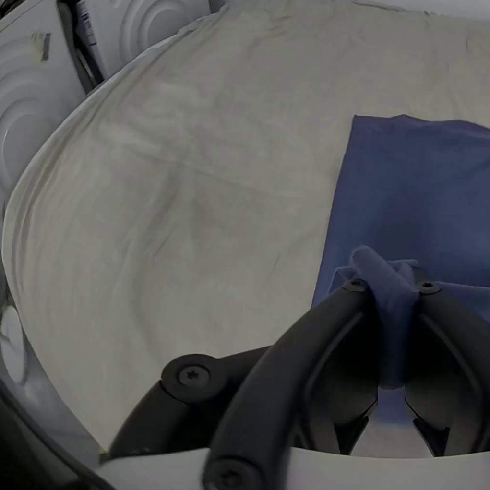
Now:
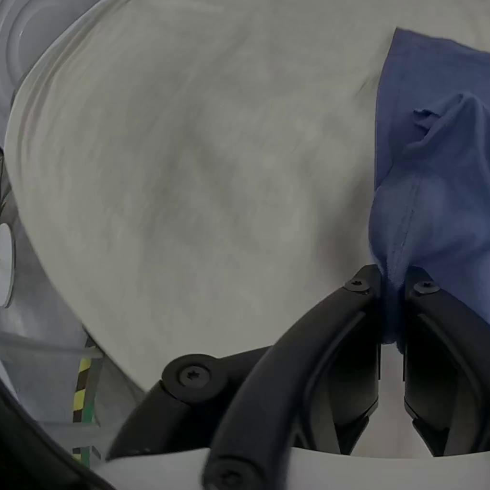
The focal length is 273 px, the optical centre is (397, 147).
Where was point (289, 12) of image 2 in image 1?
[215, 155]
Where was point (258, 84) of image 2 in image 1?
[183, 258]
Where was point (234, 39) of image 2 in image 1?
[166, 196]
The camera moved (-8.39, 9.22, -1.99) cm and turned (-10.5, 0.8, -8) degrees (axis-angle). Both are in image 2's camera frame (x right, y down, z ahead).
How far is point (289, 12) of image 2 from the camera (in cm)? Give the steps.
Same point in image 1: (215, 155)
Lens distortion: too large to triangulate
Depth by eye ≈ 28.6 cm
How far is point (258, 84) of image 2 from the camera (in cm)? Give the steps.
Same point in image 1: (183, 258)
Lens distortion: too large to triangulate
Depth by eye ≈ 21.3 cm
